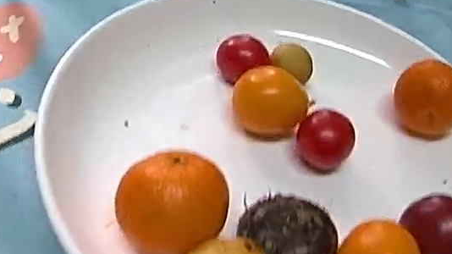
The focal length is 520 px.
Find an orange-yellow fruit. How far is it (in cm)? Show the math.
Location: (269, 101)
Endpoints: (235, 82), (298, 123)
Span in pixels = sqrt((298 - 235)^2 + (123 - 82)^2) = 75 px
Physical span: about 3.8 cm
Depth = focal length * physical span / span in pixels = 520 * 3.8 / 75 = 26.3 cm
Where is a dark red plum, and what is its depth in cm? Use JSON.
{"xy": [438, 228], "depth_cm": 19.7}
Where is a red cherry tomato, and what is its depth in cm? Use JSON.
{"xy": [242, 58], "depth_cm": 28.8}
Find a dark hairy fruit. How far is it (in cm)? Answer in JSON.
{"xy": [289, 240], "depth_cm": 20.2}
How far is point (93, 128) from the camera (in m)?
0.256
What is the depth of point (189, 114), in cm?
28.0
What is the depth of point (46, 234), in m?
0.218
